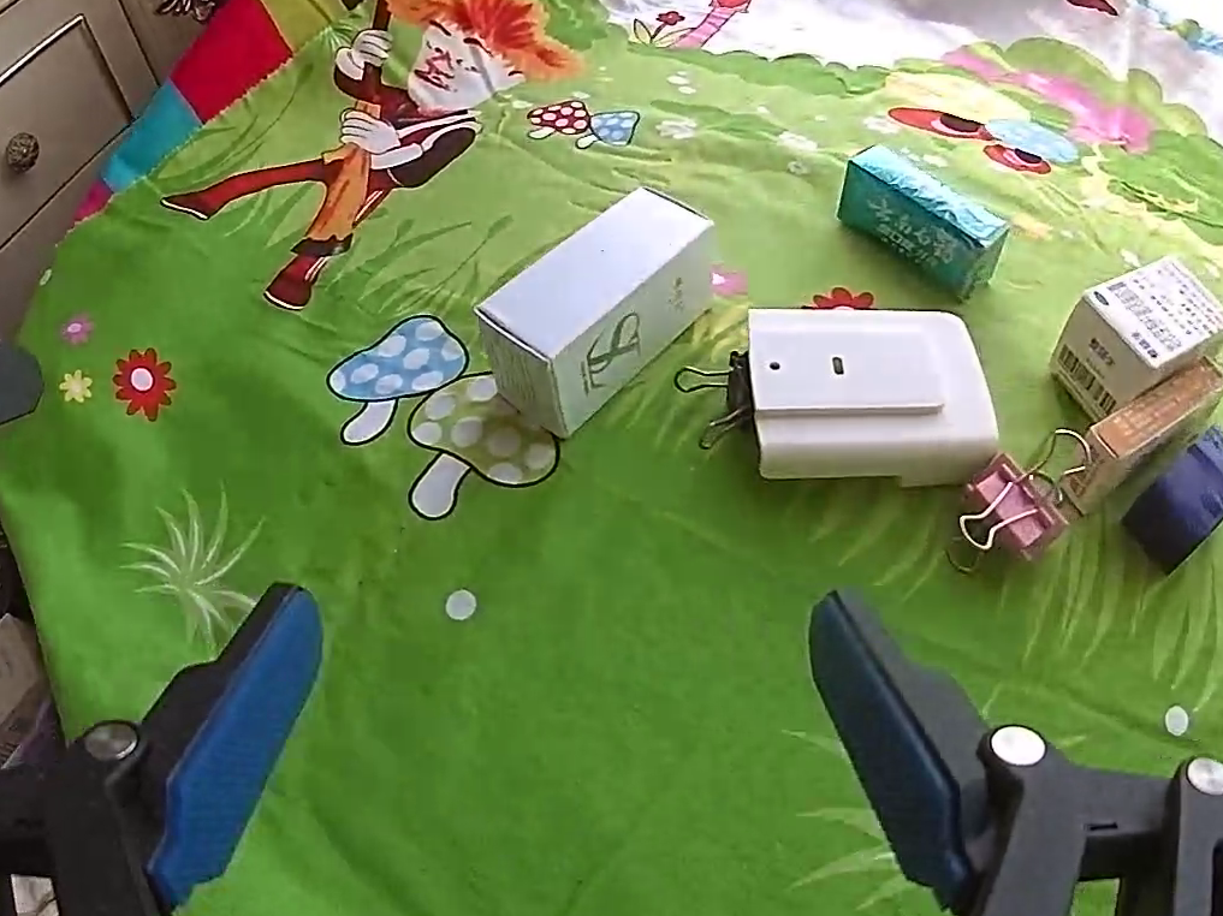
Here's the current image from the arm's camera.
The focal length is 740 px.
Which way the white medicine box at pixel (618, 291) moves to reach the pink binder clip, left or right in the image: right.
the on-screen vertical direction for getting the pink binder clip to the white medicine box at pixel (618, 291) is up
